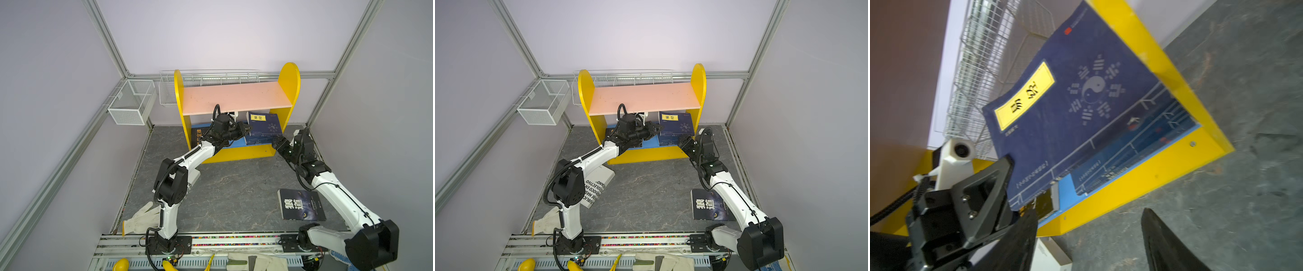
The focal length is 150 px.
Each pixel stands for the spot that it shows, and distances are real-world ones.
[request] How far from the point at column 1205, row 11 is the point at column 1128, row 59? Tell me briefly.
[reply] They're about 372 millimetres apart.
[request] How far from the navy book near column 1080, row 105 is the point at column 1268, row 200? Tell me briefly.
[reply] They're about 275 millimetres apart.
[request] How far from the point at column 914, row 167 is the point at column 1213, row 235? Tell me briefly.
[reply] They're about 601 millimetres apart.
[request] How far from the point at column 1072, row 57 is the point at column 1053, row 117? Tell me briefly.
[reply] They're about 61 millimetres apart.
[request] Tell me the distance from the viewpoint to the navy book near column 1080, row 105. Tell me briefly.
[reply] 147 millimetres from the camera.
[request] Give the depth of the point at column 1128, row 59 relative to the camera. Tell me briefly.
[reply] About 128 millimetres.
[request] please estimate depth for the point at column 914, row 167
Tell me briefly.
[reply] 345 millimetres.
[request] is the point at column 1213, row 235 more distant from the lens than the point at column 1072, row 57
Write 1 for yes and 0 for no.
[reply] 1
